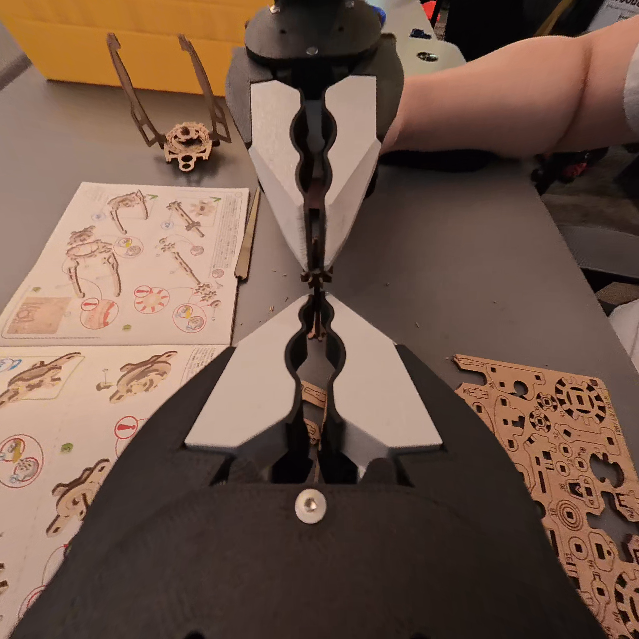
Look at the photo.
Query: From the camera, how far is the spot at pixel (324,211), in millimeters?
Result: 113 mm
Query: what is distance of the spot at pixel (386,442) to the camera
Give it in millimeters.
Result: 65 mm
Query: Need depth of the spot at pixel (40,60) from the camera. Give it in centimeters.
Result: 28.9 cm
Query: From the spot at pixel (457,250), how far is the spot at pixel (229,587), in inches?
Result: 10.0 in
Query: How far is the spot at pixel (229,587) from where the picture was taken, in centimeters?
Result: 4.1 cm
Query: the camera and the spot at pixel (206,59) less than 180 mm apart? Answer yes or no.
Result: no
